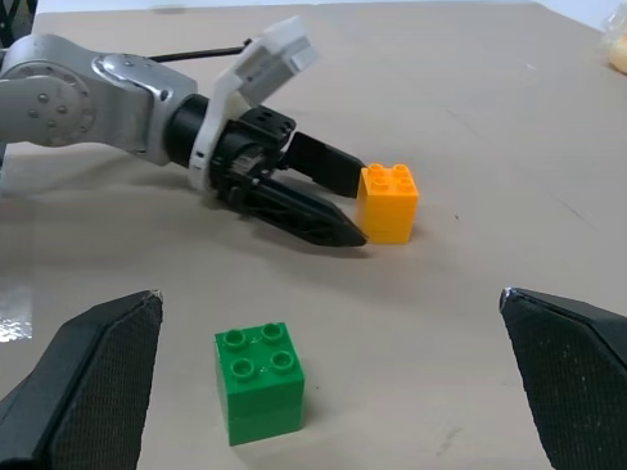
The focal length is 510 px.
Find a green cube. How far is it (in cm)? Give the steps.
Pixel: (260, 374)
Edges: (250, 328), (272, 435)
Size in pixels = sqrt((272 - 250)^2 + (435 - 328)^2) = 109 px
True size ≈ 4.4 cm
Depth = focal length * true size / size in pixels = 510 * 4.4 / 109 = 20.6 cm
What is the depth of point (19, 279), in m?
0.281
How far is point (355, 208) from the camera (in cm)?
34.5
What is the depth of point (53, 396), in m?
0.064
